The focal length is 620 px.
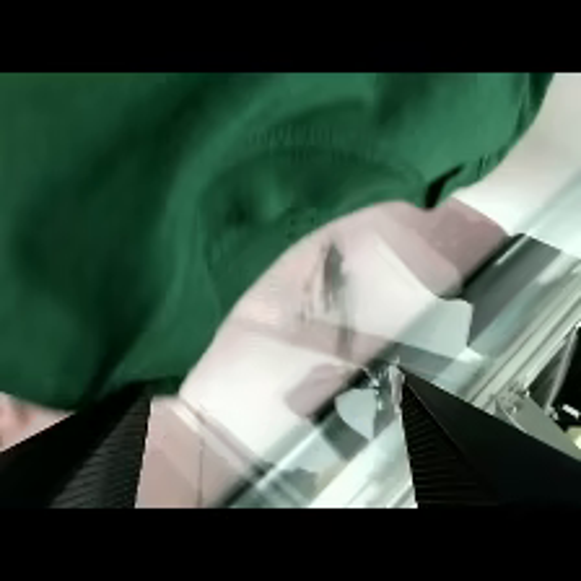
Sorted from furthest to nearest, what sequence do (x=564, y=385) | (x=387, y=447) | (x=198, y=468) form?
(x=564, y=385)
(x=387, y=447)
(x=198, y=468)

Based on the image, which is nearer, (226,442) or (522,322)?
(226,442)

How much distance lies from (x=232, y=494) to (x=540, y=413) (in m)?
0.28

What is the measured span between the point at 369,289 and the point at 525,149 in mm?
149

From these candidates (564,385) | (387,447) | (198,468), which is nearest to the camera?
(198,468)

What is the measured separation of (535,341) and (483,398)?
0.243 ft

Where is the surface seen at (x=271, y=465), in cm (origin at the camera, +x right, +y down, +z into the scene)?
(0.0, 8.9, 33.6)

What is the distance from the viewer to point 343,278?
0.31 m

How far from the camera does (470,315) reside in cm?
42.3

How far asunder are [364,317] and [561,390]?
36.8cm

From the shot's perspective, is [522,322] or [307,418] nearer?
[307,418]

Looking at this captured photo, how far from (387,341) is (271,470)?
10.1 cm

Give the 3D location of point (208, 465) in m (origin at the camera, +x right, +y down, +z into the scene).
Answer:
(-0.029, 0.078, 0.294)

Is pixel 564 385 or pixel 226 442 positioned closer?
pixel 226 442

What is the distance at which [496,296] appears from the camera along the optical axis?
43.2 centimetres

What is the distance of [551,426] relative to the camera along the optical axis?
476mm

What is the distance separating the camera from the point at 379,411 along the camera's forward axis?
1.224 ft

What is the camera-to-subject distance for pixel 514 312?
0.46 m

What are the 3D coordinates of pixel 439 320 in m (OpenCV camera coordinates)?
(0.108, 0.013, 0.400)

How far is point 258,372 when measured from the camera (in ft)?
0.95

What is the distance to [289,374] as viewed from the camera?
0.31m

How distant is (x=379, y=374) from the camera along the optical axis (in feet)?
1.22

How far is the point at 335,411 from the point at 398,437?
2.75 inches
